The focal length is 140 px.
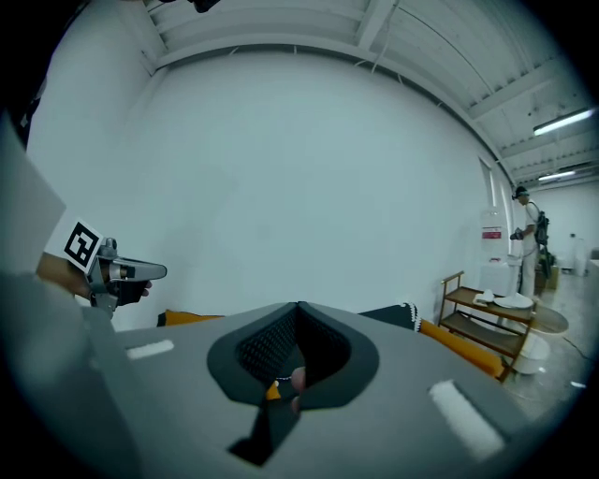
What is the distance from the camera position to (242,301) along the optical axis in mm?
634

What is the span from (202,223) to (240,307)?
46.3cm

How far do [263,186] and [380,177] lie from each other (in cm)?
67.1

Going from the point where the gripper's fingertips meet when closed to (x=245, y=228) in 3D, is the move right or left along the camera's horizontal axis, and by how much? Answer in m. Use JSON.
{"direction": "left", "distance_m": 0.258}

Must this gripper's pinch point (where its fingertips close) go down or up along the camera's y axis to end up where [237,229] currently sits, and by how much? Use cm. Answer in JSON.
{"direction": "up", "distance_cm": 7.3}

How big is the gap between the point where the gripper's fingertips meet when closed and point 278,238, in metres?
0.570

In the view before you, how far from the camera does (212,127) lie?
62.5cm

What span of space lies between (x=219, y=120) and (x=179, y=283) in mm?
951

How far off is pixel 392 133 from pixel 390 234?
730 millimetres

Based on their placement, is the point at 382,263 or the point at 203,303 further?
the point at 382,263

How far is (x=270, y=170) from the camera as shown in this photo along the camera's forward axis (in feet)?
2.191

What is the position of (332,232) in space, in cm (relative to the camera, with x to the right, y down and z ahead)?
(16.0, -0.7, 70.0)

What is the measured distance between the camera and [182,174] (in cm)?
60.2

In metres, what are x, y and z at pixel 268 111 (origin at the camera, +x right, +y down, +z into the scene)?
(-0.194, -0.721, 0.667)

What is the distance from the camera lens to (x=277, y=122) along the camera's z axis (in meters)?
0.674

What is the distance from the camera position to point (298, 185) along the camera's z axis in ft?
2.241

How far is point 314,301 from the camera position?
26.71 inches

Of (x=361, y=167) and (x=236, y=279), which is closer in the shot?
(x=236, y=279)

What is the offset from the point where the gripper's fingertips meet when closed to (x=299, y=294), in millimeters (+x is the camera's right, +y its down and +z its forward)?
(-3, 249, 564)

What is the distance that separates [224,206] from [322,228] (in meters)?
0.500

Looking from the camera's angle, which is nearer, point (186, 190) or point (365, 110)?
point (186, 190)

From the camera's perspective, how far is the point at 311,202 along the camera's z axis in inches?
27.15

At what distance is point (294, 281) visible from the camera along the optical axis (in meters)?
0.670

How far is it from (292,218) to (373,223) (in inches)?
17.68

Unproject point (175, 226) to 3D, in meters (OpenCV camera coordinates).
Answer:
(-0.660, -0.036, 0.597)
